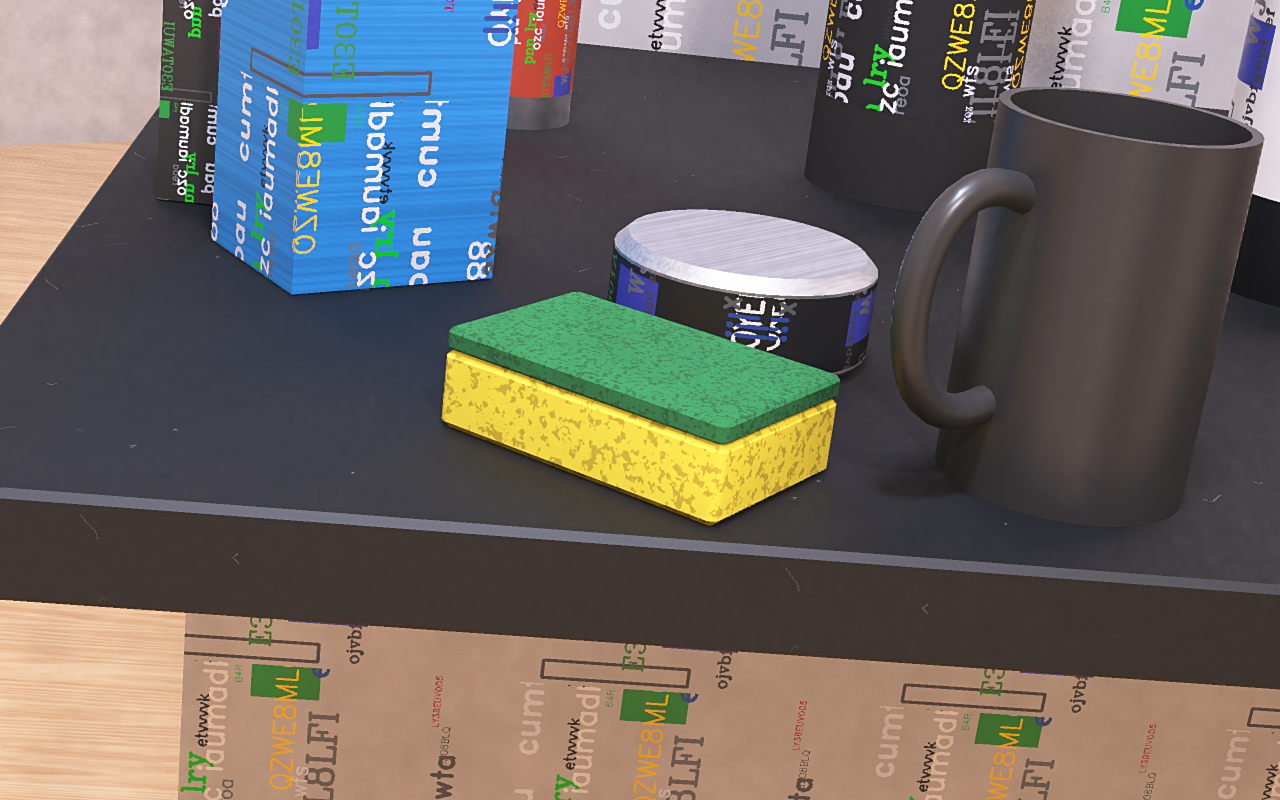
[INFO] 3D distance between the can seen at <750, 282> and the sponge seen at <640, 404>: 10.3 centimeters
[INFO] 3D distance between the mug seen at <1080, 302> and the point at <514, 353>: 14.9 centimeters
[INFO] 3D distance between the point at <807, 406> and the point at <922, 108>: 34.2 centimeters
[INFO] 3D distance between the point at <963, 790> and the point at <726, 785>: 16.2 centimeters
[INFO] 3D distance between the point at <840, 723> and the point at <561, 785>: 19.0 centimeters
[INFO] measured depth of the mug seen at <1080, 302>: 51.5 centimeters
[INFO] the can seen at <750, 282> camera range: 59.6 centimeters
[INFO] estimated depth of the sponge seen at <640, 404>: 50.6 centimeters
